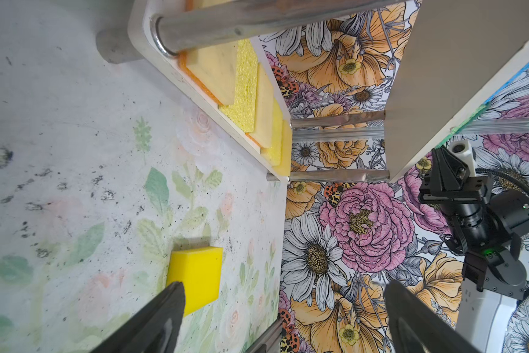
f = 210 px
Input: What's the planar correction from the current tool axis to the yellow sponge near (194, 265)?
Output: left 0.120 meters, down 0.128 meters
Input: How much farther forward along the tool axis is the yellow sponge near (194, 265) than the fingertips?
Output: 0.128 meters
